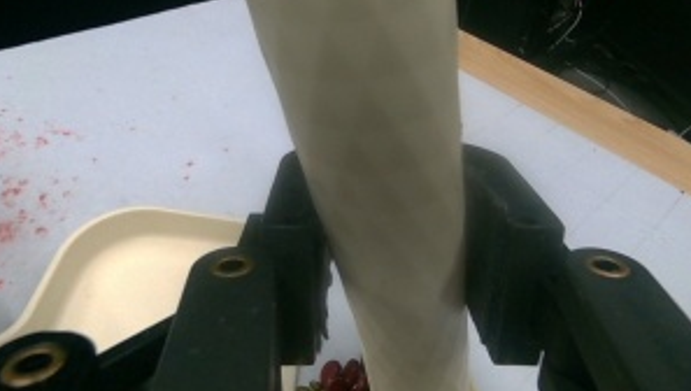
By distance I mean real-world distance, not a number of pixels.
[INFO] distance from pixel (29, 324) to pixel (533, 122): 32.2cm.
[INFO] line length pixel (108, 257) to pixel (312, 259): 18.7cm.
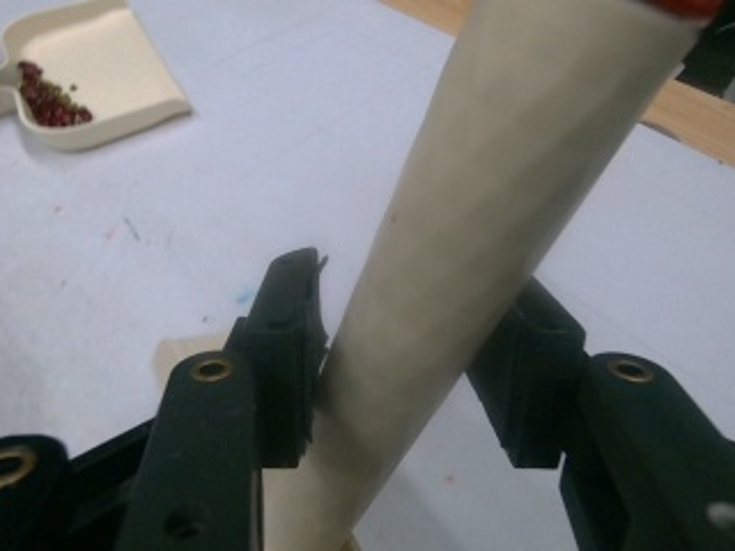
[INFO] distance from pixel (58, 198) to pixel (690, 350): 35.5cm.
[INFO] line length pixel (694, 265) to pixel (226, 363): 27.4cm.
